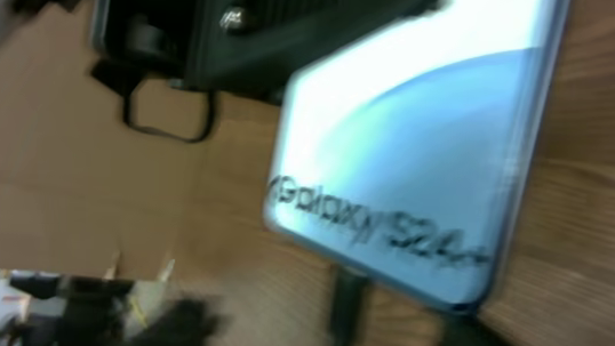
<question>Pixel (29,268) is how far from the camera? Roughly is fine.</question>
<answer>About 68 centimetres.</answer>
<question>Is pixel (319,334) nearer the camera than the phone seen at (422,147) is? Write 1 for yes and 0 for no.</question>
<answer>0</answer>
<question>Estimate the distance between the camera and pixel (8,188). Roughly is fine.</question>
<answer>About 64 centimetres.</answer>
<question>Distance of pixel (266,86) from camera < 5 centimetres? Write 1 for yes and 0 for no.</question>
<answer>0</answer>
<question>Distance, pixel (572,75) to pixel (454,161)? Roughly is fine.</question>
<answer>About 29 centimetres.</answer>
